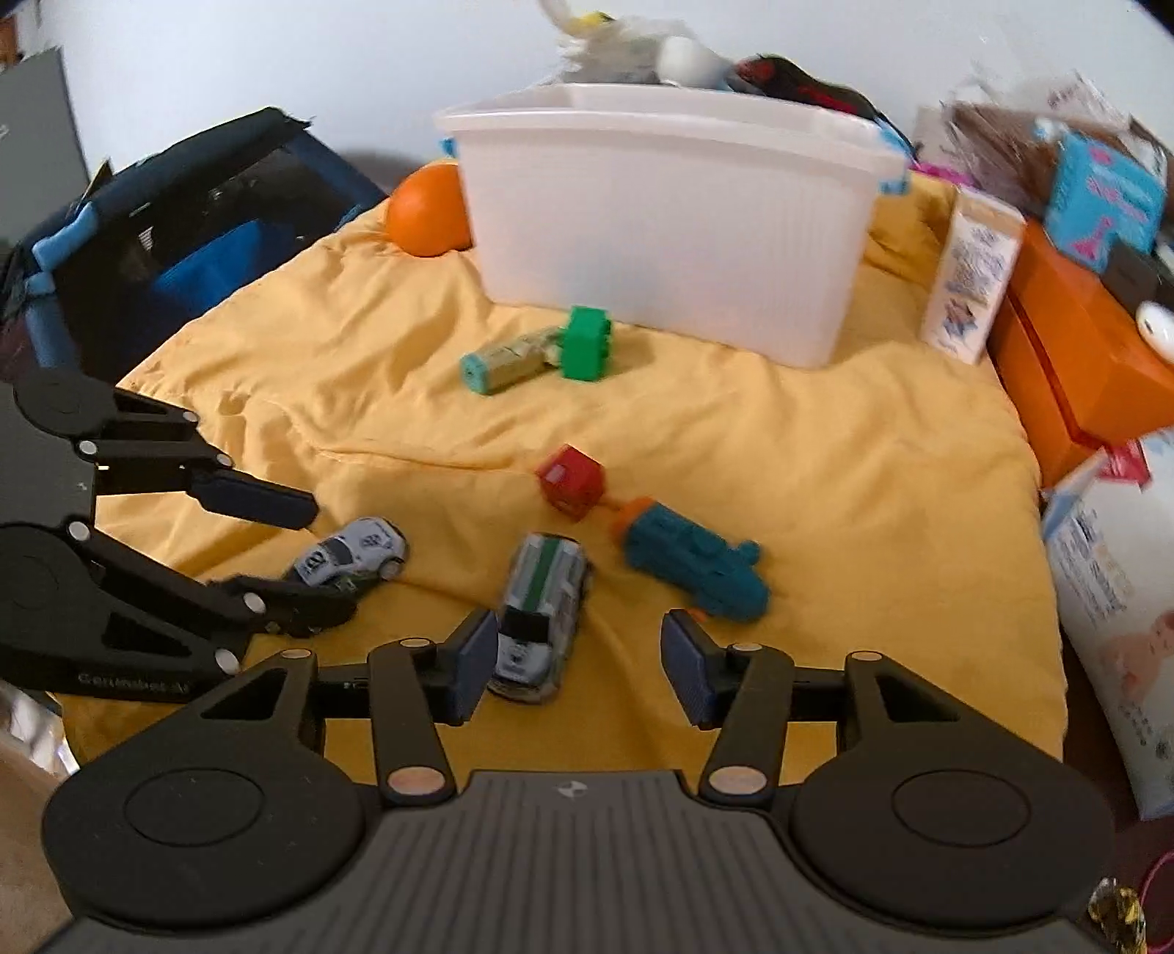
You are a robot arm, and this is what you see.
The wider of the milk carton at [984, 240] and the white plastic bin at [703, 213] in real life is the white plastic bin.
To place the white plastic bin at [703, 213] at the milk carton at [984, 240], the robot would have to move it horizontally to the right in the image.
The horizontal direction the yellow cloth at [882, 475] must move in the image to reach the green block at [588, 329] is left.
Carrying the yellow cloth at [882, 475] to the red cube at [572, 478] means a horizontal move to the left in the frame.
